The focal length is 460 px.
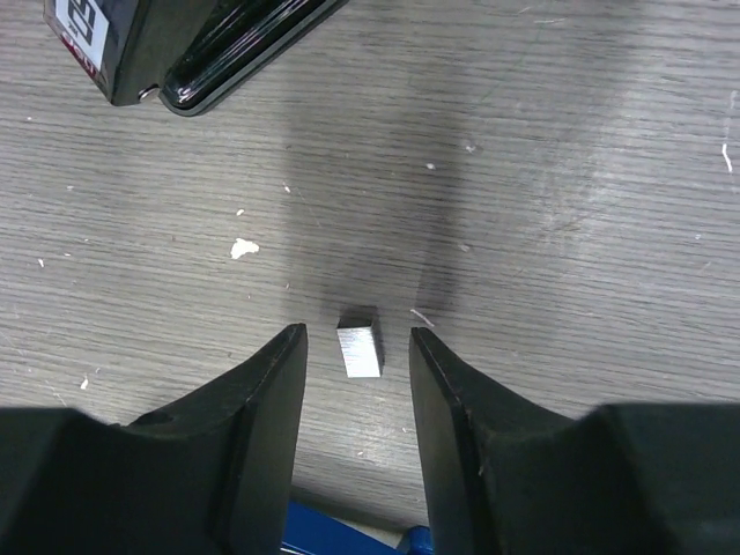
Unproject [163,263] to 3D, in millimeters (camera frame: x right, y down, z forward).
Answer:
(-72, -7, 162)

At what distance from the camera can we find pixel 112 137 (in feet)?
0.472

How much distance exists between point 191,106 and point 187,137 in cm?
1.4

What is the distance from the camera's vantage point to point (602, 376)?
0.503 ft

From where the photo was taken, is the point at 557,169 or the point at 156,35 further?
the point at 557,169

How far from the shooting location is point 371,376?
6.39 inches

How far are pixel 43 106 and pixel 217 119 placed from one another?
5.9 cm

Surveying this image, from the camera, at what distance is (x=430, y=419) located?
0.107 meters

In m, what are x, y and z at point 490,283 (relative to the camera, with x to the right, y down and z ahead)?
(0.041, 0.000, 0.145)

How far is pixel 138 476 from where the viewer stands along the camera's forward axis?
1.86 inches

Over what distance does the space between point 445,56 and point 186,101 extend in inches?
2.85

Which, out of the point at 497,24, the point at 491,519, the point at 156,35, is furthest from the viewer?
the point at 497,24

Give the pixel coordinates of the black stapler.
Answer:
[198,46]

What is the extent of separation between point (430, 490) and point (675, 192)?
4.10 inches

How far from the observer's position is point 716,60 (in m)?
0.110

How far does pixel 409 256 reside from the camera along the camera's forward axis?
0.146 metres

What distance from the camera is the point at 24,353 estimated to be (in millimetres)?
193

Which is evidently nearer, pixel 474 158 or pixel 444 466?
pixel 444 466
